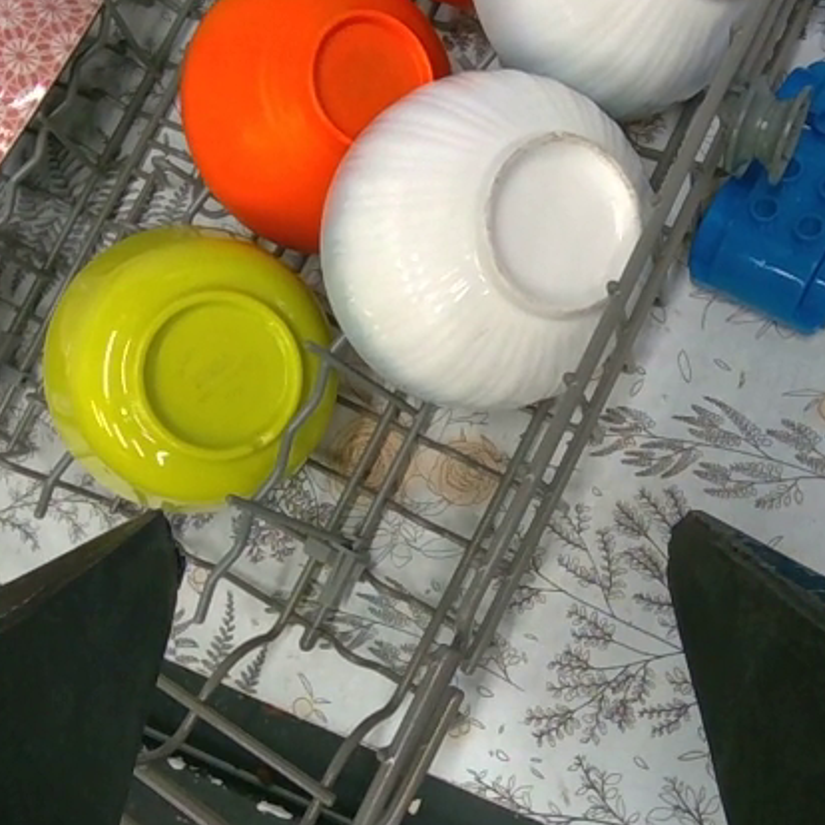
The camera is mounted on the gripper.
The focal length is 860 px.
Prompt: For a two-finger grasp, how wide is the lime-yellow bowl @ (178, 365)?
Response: About 9.4 centimeters.

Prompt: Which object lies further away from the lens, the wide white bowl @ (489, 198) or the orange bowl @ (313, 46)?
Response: The orange bowl.

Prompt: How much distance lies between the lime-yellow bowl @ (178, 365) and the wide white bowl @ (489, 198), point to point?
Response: About 11.9 centimeters.

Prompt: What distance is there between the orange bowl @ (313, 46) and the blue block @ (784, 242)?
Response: About 17.2 centimeters.

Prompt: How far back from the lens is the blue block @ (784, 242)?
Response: About 29.2 centimeters.

